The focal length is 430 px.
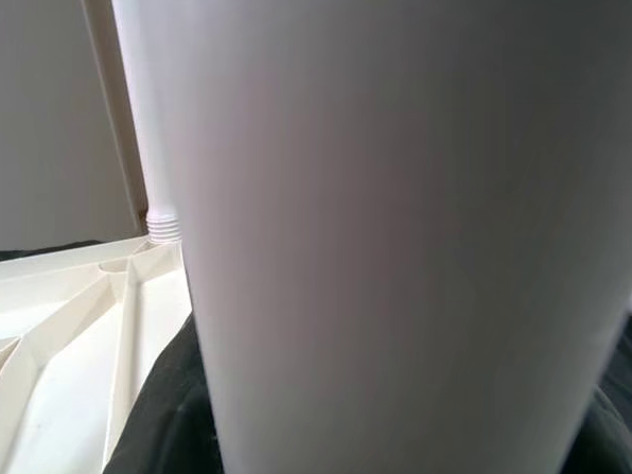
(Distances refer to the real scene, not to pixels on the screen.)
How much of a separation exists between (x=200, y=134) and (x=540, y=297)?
1.75 inches

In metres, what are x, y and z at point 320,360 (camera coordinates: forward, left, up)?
(0.055, -0.001, -0.016)

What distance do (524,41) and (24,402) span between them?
12.59 inches

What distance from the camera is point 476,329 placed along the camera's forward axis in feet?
0.170

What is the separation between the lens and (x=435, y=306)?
50 mm

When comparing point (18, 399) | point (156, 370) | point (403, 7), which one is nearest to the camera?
point (403, 7)

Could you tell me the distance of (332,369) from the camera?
55 mm

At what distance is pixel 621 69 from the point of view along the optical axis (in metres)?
0.042

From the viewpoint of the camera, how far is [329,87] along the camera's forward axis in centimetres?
4.3

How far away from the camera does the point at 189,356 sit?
69 mm

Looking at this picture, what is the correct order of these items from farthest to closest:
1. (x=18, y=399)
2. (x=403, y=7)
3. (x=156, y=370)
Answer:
(x=18, y=399), (x=156, y=370), (x=403, y=7)

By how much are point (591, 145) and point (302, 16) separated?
0.033 m

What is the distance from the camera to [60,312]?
13.34 inches

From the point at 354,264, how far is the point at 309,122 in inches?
0.66

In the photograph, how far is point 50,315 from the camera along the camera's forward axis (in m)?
0.338

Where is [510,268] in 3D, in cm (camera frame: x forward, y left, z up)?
(4.9, -2.2, -0.4)

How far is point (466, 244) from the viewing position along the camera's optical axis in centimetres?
4.8

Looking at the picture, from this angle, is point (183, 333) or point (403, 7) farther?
point (183, 333)

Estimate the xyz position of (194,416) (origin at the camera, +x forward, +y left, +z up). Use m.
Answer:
(0.062, 0.018, -0.026)

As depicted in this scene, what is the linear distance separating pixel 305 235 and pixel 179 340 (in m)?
0.037

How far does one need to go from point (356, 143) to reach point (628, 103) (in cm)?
2.8

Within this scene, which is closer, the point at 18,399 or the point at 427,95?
the point at 427,95
